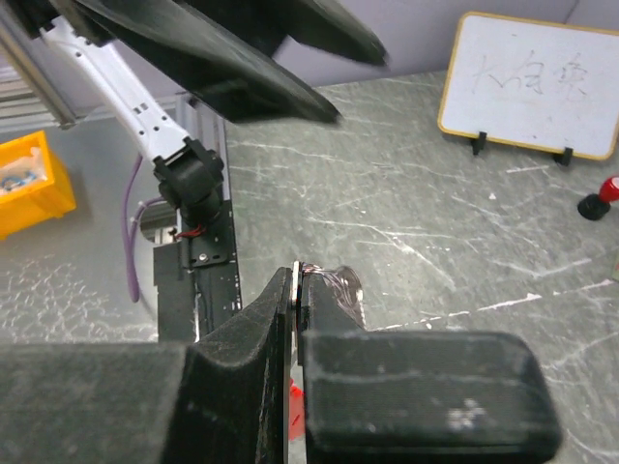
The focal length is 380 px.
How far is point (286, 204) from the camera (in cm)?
63.4
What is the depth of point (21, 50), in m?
0.61
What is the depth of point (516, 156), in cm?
68.2
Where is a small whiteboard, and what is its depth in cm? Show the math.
Pixel: (534, 84)
Opposite edges: (524, 146), (545, 23)
Size in the image = √((545 - 524)² + (146 - 23)²) = 125 px
True size ≈ 21.0 cm
Depth = focal length × true size / size in the image = 380 × 21.0 / 125 = 63.8 cm
